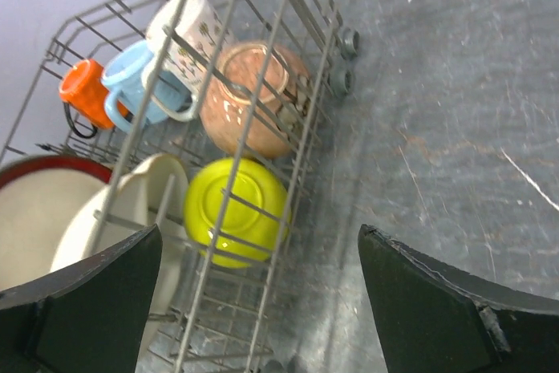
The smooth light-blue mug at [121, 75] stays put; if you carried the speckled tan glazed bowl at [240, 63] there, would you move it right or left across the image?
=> Left.
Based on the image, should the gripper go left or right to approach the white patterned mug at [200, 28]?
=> Left.
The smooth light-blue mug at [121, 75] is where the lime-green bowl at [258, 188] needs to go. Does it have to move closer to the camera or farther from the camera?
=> Farther.
